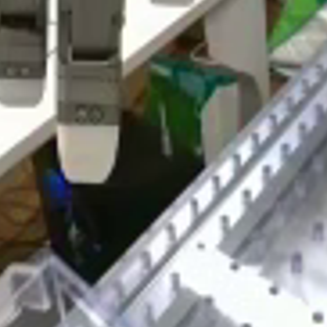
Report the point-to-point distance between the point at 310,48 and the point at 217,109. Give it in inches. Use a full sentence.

Going straight from the point at 310,48 to the point at 217,109 covers 36.7 inches.

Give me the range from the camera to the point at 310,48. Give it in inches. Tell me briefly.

The point at 310,48 is at a depth of 78.2 inches.

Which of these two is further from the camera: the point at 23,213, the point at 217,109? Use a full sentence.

In terms of distance to the camera, between the point at 23,213 and the point at 217,109 the larger belongs to the point at 23,213.

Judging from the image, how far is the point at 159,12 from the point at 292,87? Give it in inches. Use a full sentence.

The actual distance between the point at 159,12 and the point at 292,87 is close to 14.8 inches.

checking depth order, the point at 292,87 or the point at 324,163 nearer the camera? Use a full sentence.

In the depth comparison of the point at 292,87 and the point at 324,163, the closer one is the point at 324,163.

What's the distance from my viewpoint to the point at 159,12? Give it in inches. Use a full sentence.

Along the camera's viewing axis, the point at 159,12 is 30.6 inches out.

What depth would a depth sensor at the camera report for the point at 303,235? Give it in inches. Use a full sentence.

The distance between the lens and the point at 303,235 is 12.9 inches.

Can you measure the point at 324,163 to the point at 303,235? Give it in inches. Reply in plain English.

Straight-line distance, the point at 324,163 to the point at 303,235: 2.4 inches.

